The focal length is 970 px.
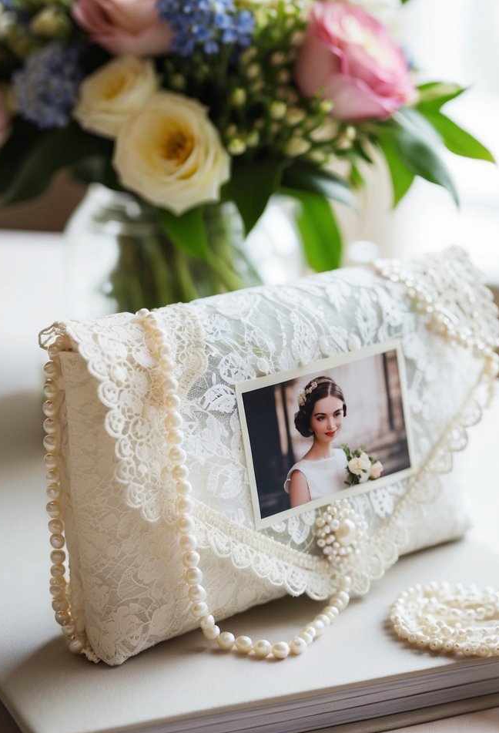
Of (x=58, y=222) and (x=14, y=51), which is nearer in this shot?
(x=14, y=51)

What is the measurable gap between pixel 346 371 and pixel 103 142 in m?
0.39

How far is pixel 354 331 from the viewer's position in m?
0.72

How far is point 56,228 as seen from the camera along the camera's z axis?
248cm

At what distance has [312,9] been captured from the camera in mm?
882

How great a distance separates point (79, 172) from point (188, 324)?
39 centimetres

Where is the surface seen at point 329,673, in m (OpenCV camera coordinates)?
(0.05, 0.20, 0.63)

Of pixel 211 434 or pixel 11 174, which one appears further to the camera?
pixel 11 174

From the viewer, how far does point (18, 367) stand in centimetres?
123

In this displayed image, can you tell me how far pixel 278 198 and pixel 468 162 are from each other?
3.81ft

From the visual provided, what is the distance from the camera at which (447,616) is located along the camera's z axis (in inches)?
27.9

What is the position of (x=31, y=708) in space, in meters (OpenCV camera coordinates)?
(-0.13, 0.21, 0.59)

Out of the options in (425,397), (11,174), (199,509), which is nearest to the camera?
(199,509)

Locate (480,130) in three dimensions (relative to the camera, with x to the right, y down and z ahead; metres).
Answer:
(0.50, -0.51, 2.06)

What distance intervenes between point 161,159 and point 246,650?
44 cm

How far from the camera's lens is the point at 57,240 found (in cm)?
177

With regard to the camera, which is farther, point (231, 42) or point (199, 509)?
point (231, 42)

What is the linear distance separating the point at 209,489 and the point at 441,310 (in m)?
0.25

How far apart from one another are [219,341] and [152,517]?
0.13 m

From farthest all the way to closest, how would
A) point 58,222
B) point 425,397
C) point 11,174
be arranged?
point 58,222 > point 11,174 > point 425,397

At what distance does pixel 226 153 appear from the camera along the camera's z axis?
2.90 ft

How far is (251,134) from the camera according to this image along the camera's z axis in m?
0.90

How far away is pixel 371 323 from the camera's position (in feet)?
2.41
